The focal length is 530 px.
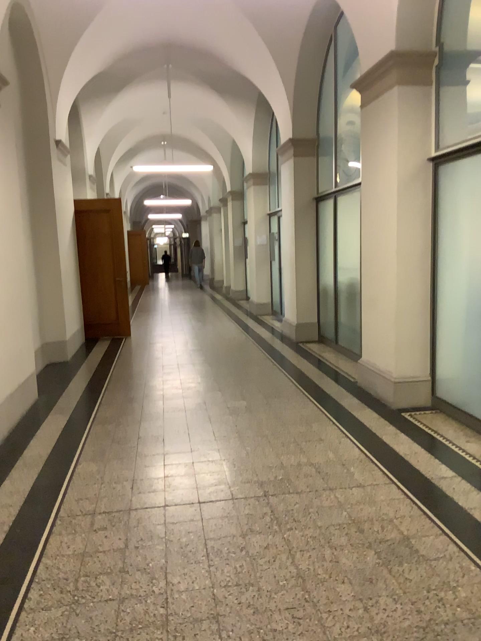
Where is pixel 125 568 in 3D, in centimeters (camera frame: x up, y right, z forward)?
(-117, -54, 250)

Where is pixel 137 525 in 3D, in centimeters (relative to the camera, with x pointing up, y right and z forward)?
(-112, -56, 288)

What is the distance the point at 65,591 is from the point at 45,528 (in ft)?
1.97

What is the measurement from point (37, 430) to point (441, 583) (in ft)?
10.8

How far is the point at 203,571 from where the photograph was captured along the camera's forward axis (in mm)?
2457

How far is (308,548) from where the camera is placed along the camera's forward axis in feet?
8.54

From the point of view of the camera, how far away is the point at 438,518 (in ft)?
9.30

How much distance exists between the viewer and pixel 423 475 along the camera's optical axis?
3.35 m

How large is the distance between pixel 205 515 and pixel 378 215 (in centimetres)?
320

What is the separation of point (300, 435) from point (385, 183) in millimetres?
2368

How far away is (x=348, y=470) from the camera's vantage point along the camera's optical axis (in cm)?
348

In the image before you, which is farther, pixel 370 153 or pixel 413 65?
pixel 370 153

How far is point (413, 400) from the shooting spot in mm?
4723

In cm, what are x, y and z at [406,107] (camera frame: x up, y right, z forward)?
(179, 140, 453)

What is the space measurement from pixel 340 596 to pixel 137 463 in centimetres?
184

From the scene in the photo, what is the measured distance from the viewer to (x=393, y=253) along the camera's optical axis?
4715mm

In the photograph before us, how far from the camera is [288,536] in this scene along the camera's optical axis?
2.72m

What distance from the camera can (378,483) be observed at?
328 centimetres

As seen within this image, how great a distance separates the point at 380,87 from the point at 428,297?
1.92 meters
